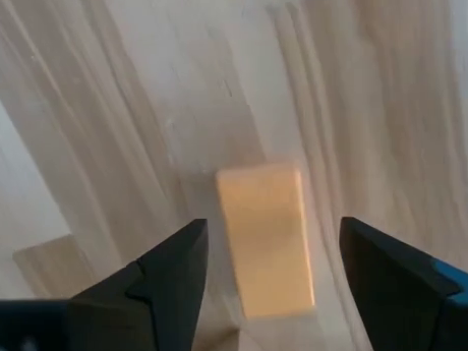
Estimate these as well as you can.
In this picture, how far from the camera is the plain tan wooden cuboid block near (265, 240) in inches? 5.0
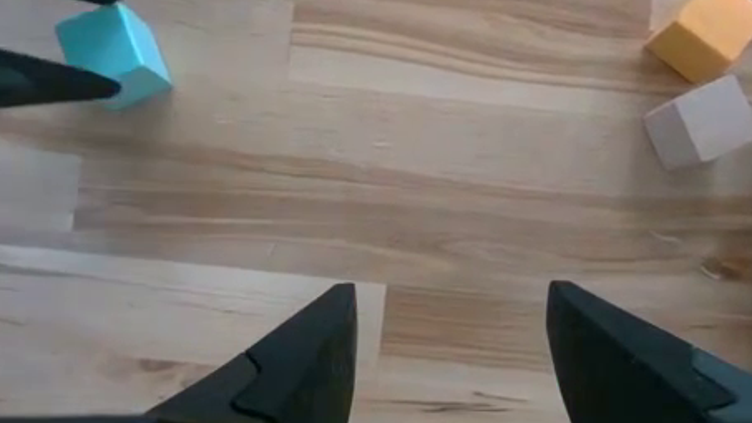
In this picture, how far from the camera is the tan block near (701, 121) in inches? 8.9
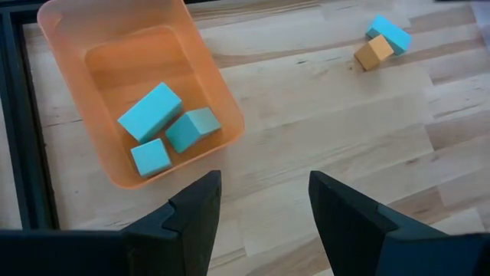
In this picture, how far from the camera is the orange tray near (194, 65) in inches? 11.9
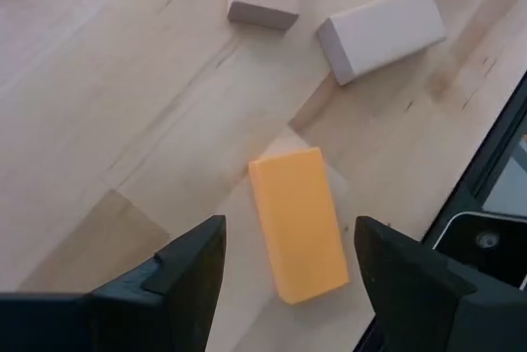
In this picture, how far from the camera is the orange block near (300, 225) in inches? 5.3
